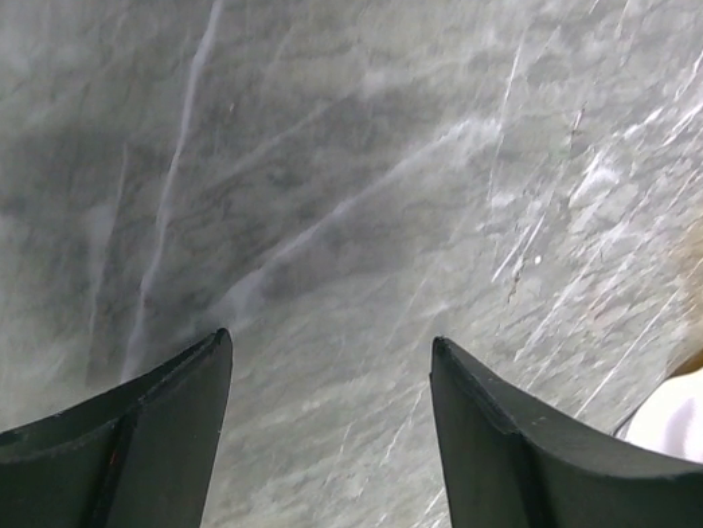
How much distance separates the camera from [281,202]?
138 millimetres

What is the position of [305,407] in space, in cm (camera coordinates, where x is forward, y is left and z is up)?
(19.0, 1.7, -5.2)

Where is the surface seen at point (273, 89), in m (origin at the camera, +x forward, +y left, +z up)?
(0.120, 0.018, 0.039)

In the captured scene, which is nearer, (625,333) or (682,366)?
(625,333)

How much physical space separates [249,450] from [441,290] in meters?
0.09

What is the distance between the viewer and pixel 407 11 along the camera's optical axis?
0.13 meters

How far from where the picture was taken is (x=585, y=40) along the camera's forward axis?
158 mm

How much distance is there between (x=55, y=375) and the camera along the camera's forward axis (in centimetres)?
13.3

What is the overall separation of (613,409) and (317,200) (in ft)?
1.00

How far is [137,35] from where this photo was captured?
4.00 inches

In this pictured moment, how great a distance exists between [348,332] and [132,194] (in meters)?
0.09

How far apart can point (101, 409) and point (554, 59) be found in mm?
150

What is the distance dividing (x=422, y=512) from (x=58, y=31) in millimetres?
287

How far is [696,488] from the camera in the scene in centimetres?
4.0

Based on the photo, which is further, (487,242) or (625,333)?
(625,333)

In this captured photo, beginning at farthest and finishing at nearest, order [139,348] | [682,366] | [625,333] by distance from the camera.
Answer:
1. [682,366]
2. [625,333]
3. [139,348]

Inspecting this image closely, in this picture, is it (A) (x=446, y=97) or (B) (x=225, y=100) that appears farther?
(A) (x=446, y=97)

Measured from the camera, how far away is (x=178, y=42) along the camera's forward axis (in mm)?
106

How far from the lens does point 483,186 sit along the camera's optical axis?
17.1 centimetres

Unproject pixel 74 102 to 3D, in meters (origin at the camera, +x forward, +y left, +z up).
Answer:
(0.102, 0.054, 0.031)

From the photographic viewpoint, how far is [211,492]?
0.19 m

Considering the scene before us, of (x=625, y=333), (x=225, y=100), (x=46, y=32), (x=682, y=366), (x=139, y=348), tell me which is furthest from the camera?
(x=682, y=366)

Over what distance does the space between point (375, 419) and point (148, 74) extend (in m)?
0.16
